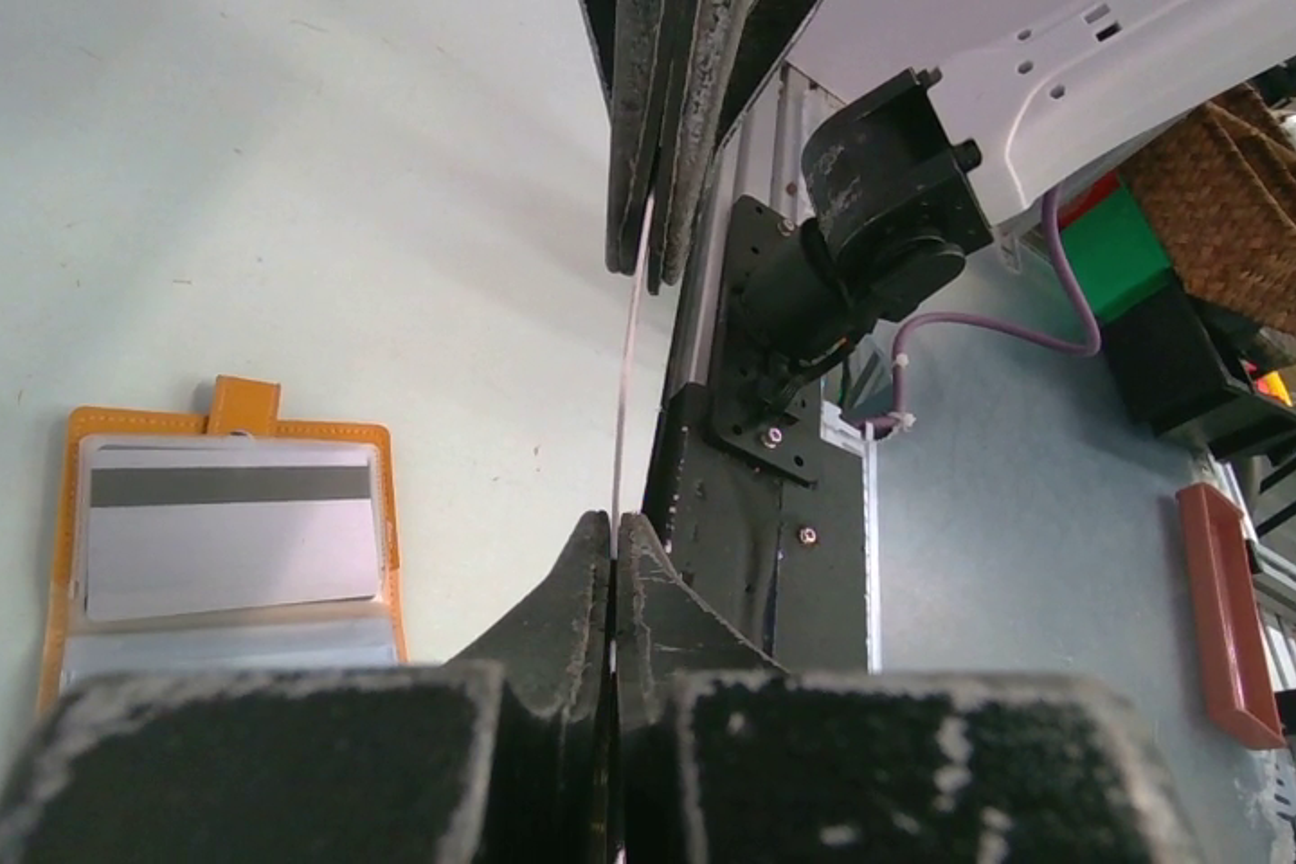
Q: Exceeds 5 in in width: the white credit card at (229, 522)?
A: No
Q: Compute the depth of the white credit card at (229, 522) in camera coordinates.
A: About 25.4 cm.
